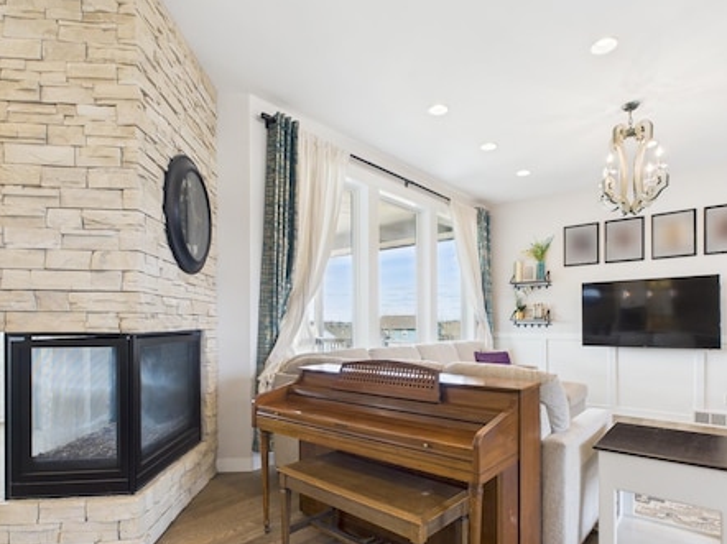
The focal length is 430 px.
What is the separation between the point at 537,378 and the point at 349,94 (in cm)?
265

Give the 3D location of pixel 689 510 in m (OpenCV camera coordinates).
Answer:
(2.09, 1.53, 2.50)

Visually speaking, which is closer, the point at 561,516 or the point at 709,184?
the point at 561,516

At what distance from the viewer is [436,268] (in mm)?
5673

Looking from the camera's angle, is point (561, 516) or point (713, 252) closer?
point (561, 516)

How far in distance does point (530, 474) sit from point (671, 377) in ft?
13.7

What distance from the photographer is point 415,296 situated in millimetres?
5425

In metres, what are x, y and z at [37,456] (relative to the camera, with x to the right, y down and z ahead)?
(-1.63, 0.94, 2.24)

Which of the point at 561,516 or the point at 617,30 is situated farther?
the point at 617,30

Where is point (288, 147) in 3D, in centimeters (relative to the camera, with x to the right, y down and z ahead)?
(-60, -103, 369)

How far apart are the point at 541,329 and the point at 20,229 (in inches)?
229

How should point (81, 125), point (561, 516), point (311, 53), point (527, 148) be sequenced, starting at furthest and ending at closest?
point (527, 148), point (311, 53), point (81, 125), point (561, 516)

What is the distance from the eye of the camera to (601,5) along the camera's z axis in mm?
2420

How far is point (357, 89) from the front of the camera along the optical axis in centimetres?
347

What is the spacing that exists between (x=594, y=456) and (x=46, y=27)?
368 cm

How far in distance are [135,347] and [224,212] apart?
4.86ft

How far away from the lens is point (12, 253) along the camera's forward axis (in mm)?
2259

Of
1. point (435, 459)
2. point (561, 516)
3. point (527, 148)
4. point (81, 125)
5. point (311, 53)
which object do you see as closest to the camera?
point (435, 459)

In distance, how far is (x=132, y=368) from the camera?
230 centimetres

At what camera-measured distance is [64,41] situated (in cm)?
239

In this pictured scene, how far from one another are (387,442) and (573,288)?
489 cm

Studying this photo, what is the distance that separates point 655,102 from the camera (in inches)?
135

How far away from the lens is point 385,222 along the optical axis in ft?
17.5
